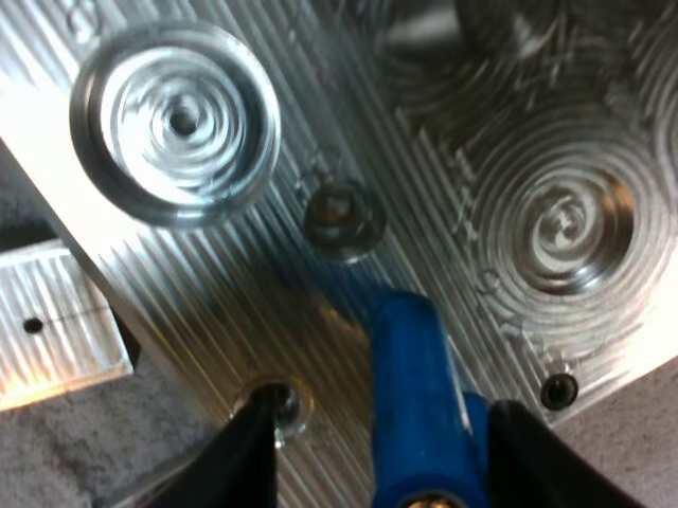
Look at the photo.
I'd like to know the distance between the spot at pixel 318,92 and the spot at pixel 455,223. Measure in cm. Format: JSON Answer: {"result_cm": 4.3}
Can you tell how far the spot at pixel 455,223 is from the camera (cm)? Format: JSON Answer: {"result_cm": 14.8}
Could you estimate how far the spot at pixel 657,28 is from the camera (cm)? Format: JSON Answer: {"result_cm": 14.3}
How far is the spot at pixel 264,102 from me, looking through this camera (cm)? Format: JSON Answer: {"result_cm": 13.3}
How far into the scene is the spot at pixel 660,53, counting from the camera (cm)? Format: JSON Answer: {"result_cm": 14.5}
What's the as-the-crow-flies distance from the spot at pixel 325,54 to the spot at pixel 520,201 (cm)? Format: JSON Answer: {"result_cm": 5.5}
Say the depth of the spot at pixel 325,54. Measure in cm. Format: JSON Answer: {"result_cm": 13.2}
